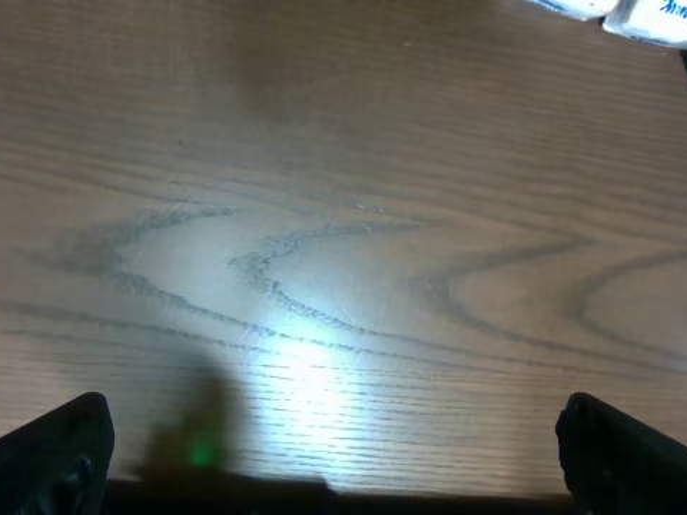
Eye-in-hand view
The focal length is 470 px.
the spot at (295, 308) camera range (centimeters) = 27.9
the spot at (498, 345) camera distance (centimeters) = 30.7
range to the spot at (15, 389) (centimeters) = 26.9
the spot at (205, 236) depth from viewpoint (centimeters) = 26.0
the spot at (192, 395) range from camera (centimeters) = 28.5
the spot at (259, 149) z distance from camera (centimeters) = 25.1
